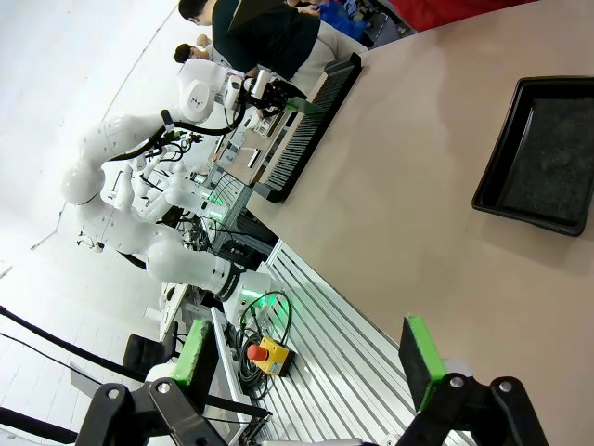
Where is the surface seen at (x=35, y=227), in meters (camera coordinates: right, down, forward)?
(-4.175, -0.056, 4.148)

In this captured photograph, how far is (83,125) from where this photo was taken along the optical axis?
4182mm

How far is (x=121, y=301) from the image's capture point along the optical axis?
417.5cm

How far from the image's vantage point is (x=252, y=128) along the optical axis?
2533 millimetres

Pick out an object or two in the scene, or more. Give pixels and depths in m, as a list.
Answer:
- rack (311,122): 0.936 m

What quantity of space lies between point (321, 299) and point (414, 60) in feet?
1.96

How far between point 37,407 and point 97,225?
236.0 cm

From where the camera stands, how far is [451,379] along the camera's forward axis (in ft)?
0.30

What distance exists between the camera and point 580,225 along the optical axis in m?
0.21

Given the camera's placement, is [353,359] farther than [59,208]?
No

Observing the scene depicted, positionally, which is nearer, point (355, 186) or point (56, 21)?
point (355, 186)

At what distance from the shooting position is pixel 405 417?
0.45 m

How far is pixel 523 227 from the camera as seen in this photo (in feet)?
0.94

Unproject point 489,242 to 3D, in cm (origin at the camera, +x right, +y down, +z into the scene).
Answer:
(20.7, 1.3, 31.9)

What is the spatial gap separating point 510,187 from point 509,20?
1.133ft

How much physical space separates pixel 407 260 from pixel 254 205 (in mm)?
749

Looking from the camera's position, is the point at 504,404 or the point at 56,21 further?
the point at 56,21

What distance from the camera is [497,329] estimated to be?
0.27 meters
